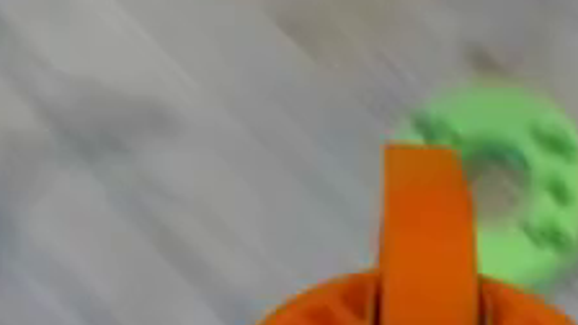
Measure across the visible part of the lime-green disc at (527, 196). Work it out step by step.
Actual span ≈ 9.2 cm
Endpoints: (459, 89), (572, 268)
Span in pixels = sqrt((572 - 459)^2 + (268 - 89)^2) = 212 px
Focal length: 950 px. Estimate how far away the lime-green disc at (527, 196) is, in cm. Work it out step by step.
Depth = focal length * actual span / span in pixels = 950 * 9.2 / 212 = 41.2 cm
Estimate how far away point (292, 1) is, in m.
0.451
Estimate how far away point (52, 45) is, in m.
0.462
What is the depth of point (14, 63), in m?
0.462
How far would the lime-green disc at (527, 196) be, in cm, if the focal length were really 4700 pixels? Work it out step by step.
Depth = focal length * actual span / span in pixels = 4700 * 9.2 / 212 = 204.0 cm
